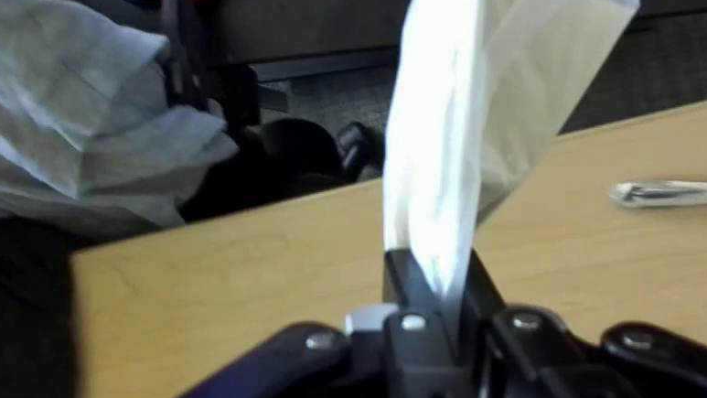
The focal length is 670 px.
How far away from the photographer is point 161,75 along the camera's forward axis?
36.6 centimetres

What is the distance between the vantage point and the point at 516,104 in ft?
0.494

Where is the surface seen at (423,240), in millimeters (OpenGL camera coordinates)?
(16, -9, -153)

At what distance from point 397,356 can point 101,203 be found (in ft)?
0.987

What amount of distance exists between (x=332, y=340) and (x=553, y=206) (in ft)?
0.867

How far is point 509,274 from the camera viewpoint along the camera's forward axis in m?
0.367

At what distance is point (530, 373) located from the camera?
0.367ft

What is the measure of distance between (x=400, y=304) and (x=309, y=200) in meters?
0.246

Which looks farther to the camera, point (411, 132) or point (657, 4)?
point (657, 4)

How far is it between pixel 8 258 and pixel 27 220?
26 millimetres

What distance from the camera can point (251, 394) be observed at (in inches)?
4.04

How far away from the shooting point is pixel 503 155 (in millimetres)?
153

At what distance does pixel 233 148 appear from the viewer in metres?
0.398

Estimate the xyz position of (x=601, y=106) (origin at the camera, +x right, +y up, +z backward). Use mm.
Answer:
(400, 149, -1124)

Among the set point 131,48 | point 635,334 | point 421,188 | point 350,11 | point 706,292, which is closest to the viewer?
point 635,334

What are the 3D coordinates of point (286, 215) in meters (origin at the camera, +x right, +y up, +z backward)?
(-0.039, -0.010, -0.387)

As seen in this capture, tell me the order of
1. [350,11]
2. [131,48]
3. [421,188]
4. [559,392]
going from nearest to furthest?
[559,392] < [421,188] < [131,48] < [350,11]

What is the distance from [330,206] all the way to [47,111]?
162 mm

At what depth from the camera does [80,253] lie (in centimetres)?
41.4

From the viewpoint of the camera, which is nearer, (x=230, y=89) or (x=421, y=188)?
(x=421, y=188)

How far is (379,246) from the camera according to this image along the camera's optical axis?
38.0 centimetres

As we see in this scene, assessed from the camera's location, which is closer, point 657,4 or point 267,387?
point 267,387

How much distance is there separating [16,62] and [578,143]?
0.269 meters
